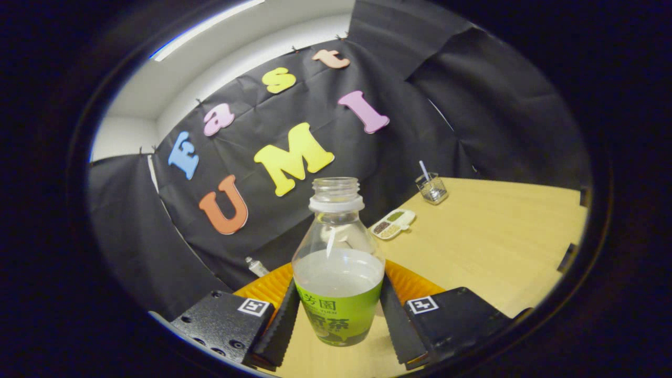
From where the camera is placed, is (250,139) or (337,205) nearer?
(337,205)

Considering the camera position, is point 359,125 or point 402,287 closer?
point 402,287

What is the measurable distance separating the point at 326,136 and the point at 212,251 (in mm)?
981

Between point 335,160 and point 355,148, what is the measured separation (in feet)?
0.40

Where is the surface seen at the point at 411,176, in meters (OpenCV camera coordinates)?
(0.369, -0.097, 0.822)

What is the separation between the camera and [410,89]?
0.81 metres

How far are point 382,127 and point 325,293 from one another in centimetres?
89.1

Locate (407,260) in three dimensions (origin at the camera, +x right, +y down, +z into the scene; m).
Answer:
(0.179, 0.212, 0.397)

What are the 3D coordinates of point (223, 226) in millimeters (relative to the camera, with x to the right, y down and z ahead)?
(-636, 213, 736)

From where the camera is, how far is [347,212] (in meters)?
0.10

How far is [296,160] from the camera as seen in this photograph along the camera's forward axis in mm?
791

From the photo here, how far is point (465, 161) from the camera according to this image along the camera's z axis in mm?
848

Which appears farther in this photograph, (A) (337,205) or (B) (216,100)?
(B) (216,100)

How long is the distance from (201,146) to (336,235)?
113.3 centimetres

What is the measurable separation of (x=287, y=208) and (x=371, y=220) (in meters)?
0.41

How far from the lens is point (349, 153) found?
0.80 metres

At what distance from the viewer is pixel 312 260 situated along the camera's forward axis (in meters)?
0.09

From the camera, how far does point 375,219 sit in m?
0.81

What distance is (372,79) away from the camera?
803mm

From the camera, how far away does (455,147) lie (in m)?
0.84

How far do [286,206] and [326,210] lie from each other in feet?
2.39
